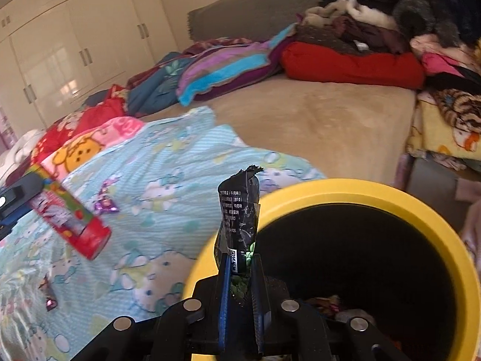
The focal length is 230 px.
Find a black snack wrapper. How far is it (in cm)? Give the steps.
Pixel: (239, 192)
Edge pixels: (222, 218), (257, 221)
Apparent size = √((257 − 222)² + (221 − 218)²) = 35 px
Real size ≈ 1.9 cm
Distance from the camera = focal length × real size / apparent size = 230 × 1.9 / 35 = 12.5 cm
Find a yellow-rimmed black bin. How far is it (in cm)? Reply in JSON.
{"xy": [365, 243], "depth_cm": 24.2}
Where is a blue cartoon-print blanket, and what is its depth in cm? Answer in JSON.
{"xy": [167, 174], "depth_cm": 39.0}
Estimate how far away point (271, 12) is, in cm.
111.9
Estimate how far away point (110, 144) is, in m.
0.612
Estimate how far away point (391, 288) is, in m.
0.231
